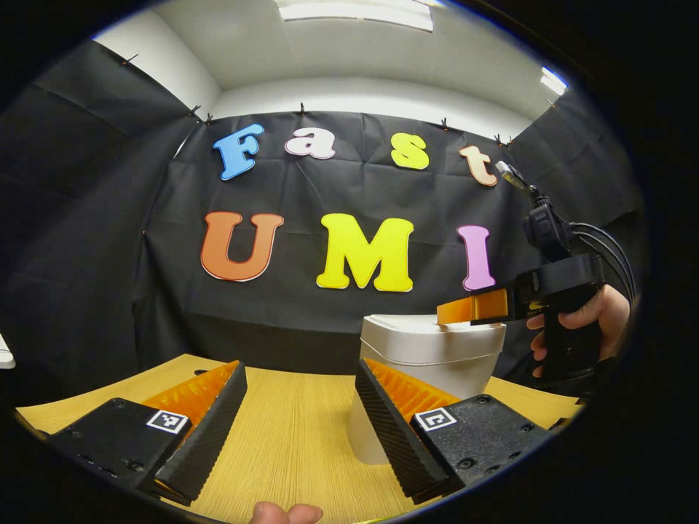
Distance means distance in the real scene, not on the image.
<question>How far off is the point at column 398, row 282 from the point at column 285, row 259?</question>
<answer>39.9 cm</answer>
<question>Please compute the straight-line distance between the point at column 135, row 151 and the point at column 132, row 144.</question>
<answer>3.8 cm</answer>
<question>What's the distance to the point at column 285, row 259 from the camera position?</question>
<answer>75.6 cm</answer>
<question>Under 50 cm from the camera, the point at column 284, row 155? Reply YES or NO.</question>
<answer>NO</answer>
